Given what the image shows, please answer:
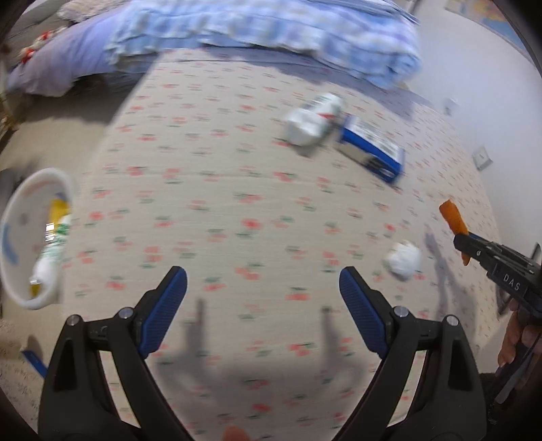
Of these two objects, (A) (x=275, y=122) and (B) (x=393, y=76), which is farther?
(B) (x=393, y=76)

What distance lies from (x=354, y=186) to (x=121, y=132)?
283 millimetres

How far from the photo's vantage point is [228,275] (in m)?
0.157

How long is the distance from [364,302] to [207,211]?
141mm

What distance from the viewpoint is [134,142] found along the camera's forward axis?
194 mm

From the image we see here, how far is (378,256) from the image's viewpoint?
18.4 centimetres

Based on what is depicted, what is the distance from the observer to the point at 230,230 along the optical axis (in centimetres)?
17.2

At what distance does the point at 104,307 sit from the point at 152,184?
0.122m

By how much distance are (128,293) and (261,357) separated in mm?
117

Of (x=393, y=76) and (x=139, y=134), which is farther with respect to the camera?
(x=393, y=76)

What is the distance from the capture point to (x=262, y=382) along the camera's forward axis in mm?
122

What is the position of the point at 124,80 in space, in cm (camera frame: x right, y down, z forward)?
(-59.3, -57.0, 61.1)

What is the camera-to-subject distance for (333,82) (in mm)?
315

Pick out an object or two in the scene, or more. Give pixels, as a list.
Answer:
- bin (32,237)

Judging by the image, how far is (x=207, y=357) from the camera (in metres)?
0.126

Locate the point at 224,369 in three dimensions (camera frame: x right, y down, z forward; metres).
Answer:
(-0.029, 0.118, 0.123)

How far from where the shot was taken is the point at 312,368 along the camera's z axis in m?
0.132

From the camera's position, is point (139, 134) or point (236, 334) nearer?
point (236, 334)
